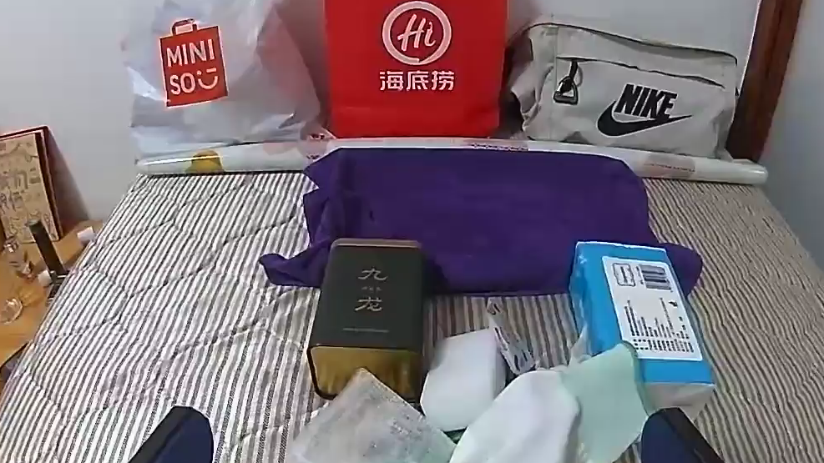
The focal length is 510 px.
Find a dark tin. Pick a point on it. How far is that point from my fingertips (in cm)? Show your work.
Where the fingertips would meet: pixel (427, 397), depth ≈ 13.1 cm
Dark tin: pixel (366, 315), depth ≈ 35.8 cm
Ahead = object depth − fingertip depth = 35.8 − 13.1 = 22.7 cm
Right of the fingertips ≈ -4.3 cm
Down from the fingertips ≈ 0.1 cm
Total distance = √(ahead² + right² + down²) = √(22.7² + (-4.3)² + 0.1²) = 23.1 cm
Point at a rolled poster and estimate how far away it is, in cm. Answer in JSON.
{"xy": [687, 166], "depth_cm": 64.0}
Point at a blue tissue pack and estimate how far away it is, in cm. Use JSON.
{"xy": [641, 307], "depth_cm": 37.6}
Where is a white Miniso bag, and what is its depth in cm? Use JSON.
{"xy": [202, 36], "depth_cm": 51.4}
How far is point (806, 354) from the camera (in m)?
0.418
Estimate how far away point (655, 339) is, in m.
0.351
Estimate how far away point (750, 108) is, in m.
0.763
